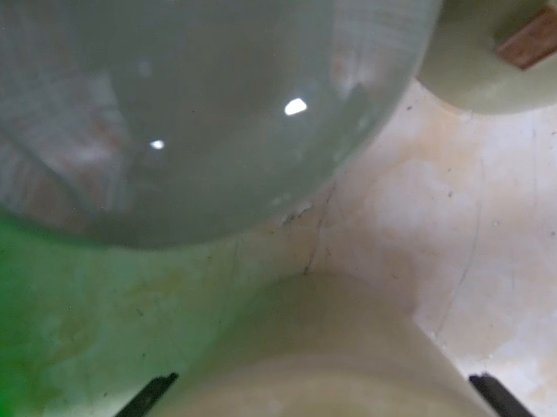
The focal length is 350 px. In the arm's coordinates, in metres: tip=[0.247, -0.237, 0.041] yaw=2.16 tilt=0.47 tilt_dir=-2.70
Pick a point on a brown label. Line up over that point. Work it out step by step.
Brown label: pixel (537, 37)
Where the gripper would land: (312, 347)
Gap right in the picture ≈ 0.043 m
Gap up in the picture ≈ 0.082 m
Picture right, in the arm's axes = (cos(yaw), sin(yaw)) = (cos(2.16), sin(2.16)) = (-0.556, 0.831)
Picture up, in the arm's axes = (-sin(yaw), cos(yaw)) = (-0.831, -0.556)
Move = gap right × picture right + gap up × picture up = 0.043 × (-0.556, 0.831) + 0.082 × (-0.831, -0.556) = (-0.092, -0.010) m
Goal = tip + move = (0.247, -0.237) + (-0.092, -0.010) = (0.155, -0.247) m
Distance to move = √((-0.092)² + (-0.010)²) = 0.093 m
Lined up to begin with (within 0.02 m)? 0.093 ≥ 0.02, so no
